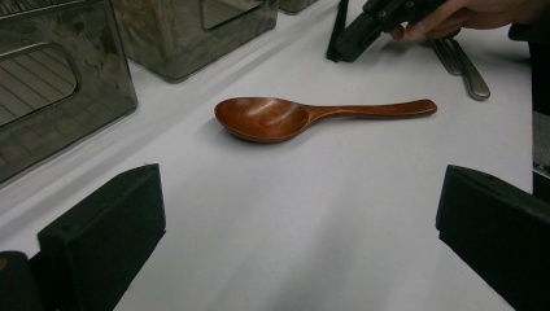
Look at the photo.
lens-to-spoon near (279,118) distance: 20.2 centimetres
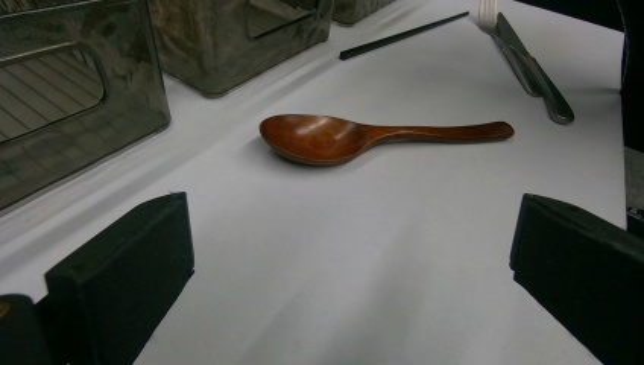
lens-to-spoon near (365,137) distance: 20.7 centimetres
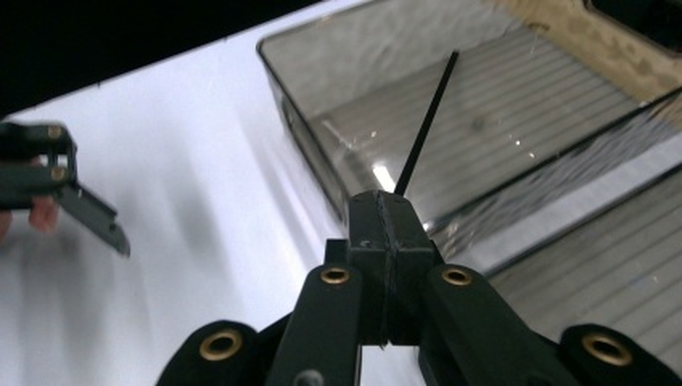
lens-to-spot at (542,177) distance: 16.5 centimetres
